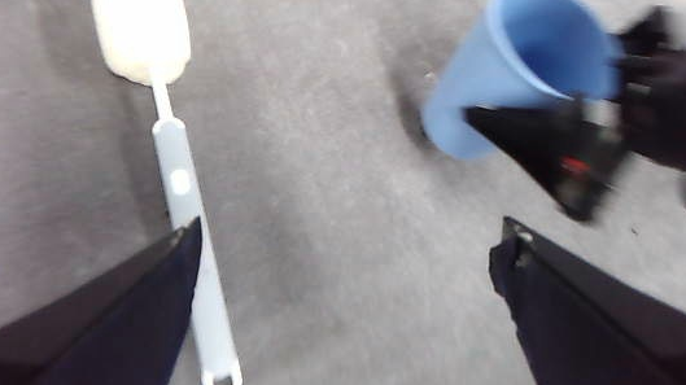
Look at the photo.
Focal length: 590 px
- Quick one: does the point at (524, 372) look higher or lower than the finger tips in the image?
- The point at (524, 372) is lower in the image.
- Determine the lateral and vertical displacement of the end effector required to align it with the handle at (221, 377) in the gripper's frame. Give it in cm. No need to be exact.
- The alignment correction needed for the handle at (221, 377) in the end effector's frame is 7 centimeters left and 17 centimeters down.
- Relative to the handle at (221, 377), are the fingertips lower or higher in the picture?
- The fingertips are higher in the picture.
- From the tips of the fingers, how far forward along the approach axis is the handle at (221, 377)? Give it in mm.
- Only counting the approach direction, the handle at (221, 377) is forward of the fingertip plane by 135 millimeters.
